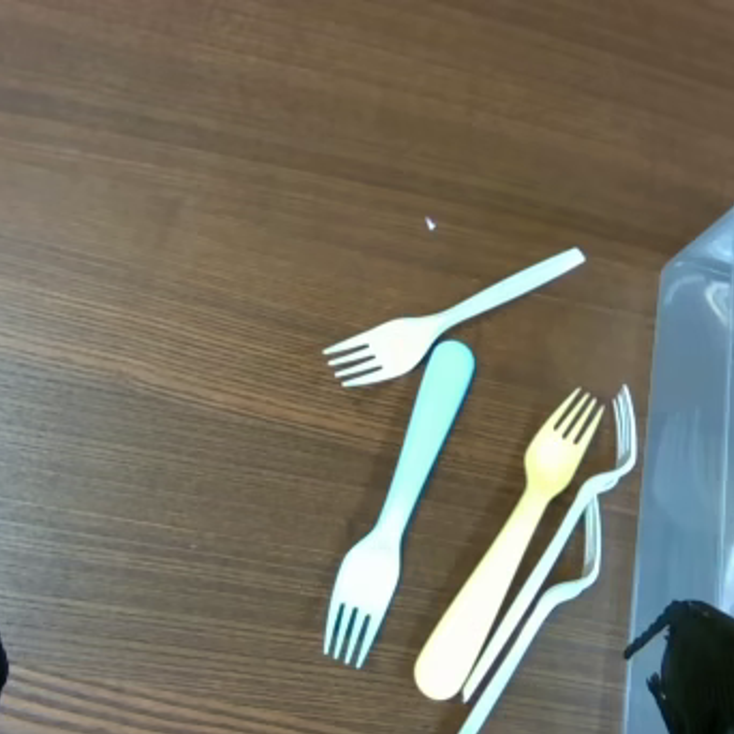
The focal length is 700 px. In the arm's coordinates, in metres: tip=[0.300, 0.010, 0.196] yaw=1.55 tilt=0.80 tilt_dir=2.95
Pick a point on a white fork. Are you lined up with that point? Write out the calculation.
White fork: at (380, 355)
Spot straight below the gripper: (245, 628)
Offset right in the picture ≈ 0.058 m
Offset up in the picture ≈ 0.126 m
Picture right, in the arm's axes = (cos(yaw), sin(yaw)) = (cos(1.55), sin(1.55)) = (0.021, 1.000)
Picture up, in the arm's axes = (-sin(yaw), cos(yaw)) = (-1.000, 0.021)
Move = offset right × picture right + offset up × picture up = 0.058 × (0.021, 1.000) + 0.126 × (-1.000, 0.021) = (-0.125, 0.061) m
Target = tip + move = (0.300, 0.010) + (-0.125, 0.061) = (0.175, 0.071) m
Length of the move = √((-0.125)² + 0.061²) = 0.139 m
Lined up (within 0.02 m)? 0.139 ≥ 0.02, so no
